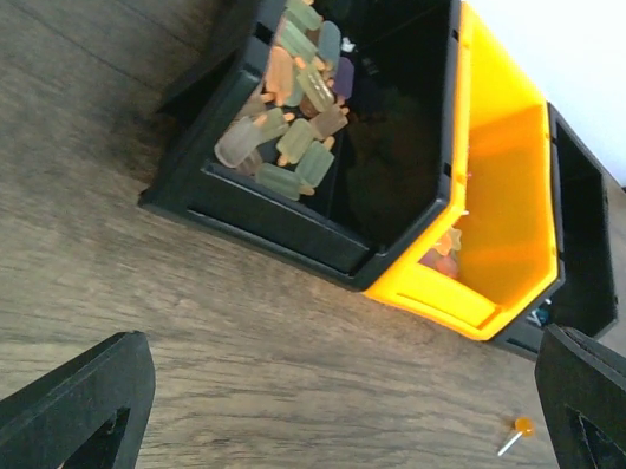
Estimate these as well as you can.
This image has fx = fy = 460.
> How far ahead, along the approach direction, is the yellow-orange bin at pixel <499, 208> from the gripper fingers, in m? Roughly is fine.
0.22 meters.
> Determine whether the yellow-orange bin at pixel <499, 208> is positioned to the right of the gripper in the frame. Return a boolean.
True
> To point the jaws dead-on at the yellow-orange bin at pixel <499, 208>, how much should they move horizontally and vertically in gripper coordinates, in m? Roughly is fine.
Right 0.11 meters, down 0.08 meters.
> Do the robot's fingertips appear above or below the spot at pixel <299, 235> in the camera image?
Below.
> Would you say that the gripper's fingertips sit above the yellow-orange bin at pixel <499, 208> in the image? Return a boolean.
False.
